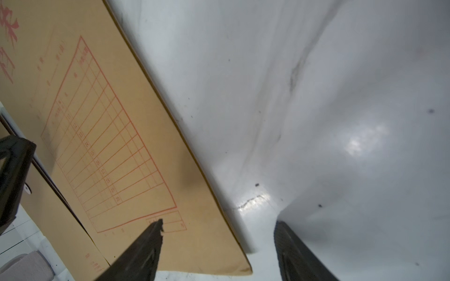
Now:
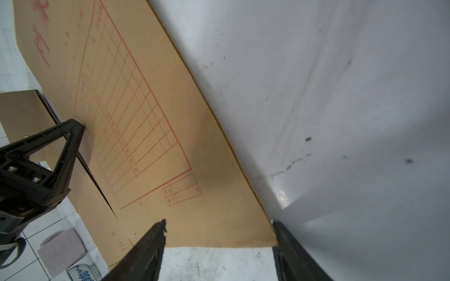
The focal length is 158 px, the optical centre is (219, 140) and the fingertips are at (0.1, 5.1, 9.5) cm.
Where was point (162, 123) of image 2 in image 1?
[148, 163]
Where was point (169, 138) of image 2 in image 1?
[155, 177]
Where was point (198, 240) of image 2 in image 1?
[182, 267]
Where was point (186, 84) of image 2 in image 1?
[174, 138]
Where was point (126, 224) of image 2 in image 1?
[103, 247]
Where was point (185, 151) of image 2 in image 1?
[171, 191]
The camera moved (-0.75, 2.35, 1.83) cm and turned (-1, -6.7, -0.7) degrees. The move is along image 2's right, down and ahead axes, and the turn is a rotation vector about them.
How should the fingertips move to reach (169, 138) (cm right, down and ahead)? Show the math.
In image 1: (155, 177)
Lens distortion: small, but non-square pixels can throw off triangulation
Depth by eye ≈ 11.7 cm
Right of the camera = (x − centre x) × depth ÷ focal length = (169 − 219) × 11.7 ÷ 158 = -3.7 cm
Down from the camera = (y − centre y) × depth ÷ focal length = (138 − 140) × 11.7 ÷ 158 = -0.1 cm
Offset = (right, down, depth) − fingertips = (-3.7, -0.1, 11.7) − (0.1, 5.1, 9.5) = (-3.8, -5.2, 2.2) cm
Would the fingertips close on that exact spot? no
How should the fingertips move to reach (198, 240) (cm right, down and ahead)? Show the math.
In image 1: (182, 267)
Lens distortion: small, but non-square pixels can throw off triangulation
Depth by eye ≈ 13.7 cm
Right of the camera ≈ -1.8 cm
Down from the camera ≈ 8.2 cm
Offset = (right, down, depth) − fingertips = (-1.8, 8.2, 13.7) − (0.1, 5.1, 9.5) = (-1.9, 3.1, 4.2) cm
Would the fingertips close on that exact spot? no
